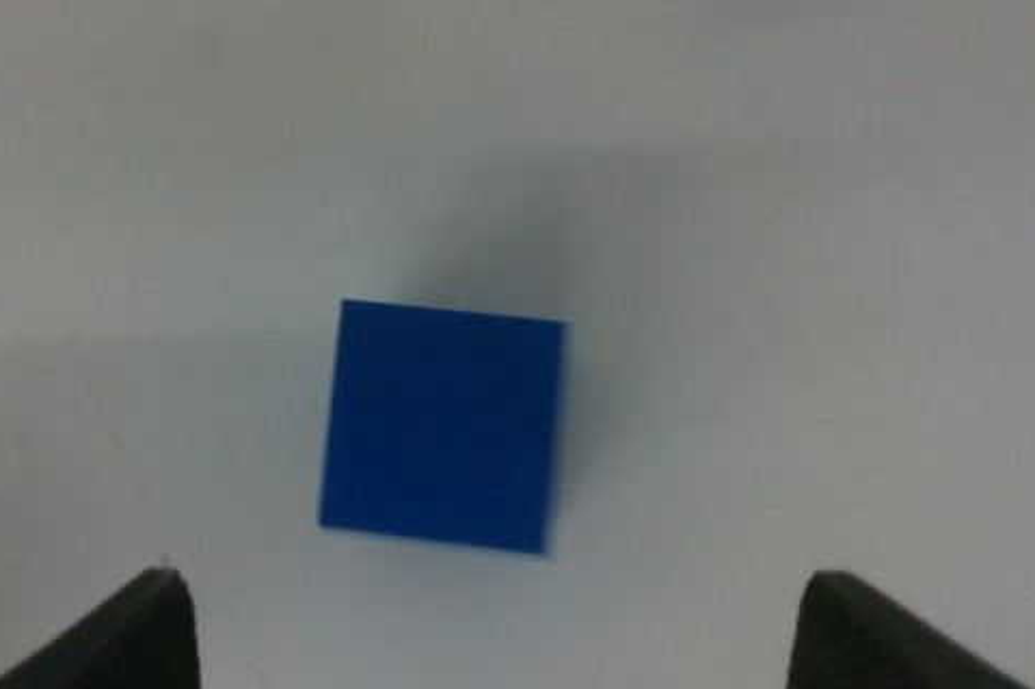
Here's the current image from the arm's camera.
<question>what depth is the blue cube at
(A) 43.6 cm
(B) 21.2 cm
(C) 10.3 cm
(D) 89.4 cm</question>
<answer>(B) 21.2 cm</answer>
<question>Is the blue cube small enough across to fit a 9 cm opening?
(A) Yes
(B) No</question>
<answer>(A) Yes</answer>
